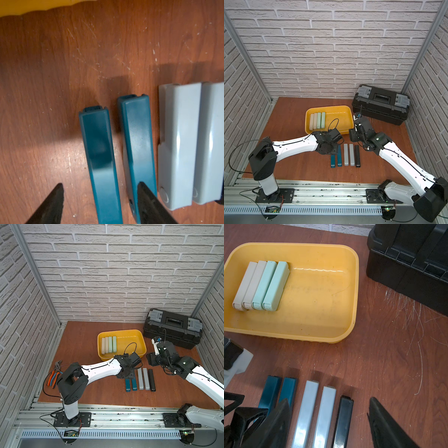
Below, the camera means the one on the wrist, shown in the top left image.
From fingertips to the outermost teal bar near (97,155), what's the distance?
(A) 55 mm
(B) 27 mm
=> B
